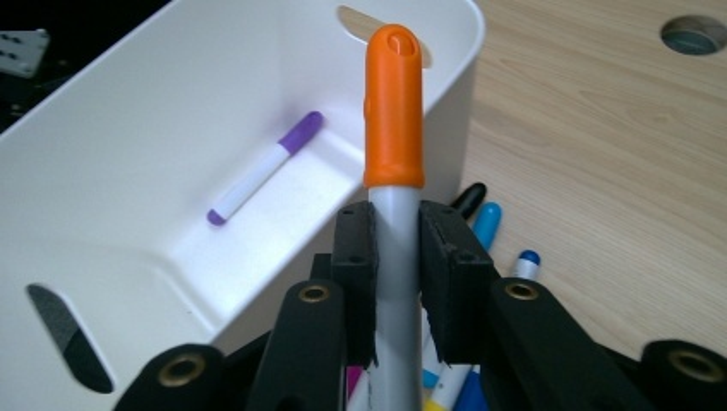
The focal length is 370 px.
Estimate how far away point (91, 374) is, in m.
0.183
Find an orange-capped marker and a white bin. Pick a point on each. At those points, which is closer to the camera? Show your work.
Orange-capped marker: pixel (395, 110), depth ≈ 9.3 cm
White bin: pixel (127, 120), depth ≈ 24.0 cm
Depths: 9.3 < 24.0
Answer: orange-capped marker
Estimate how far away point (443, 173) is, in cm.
22.3
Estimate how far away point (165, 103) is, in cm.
25.3
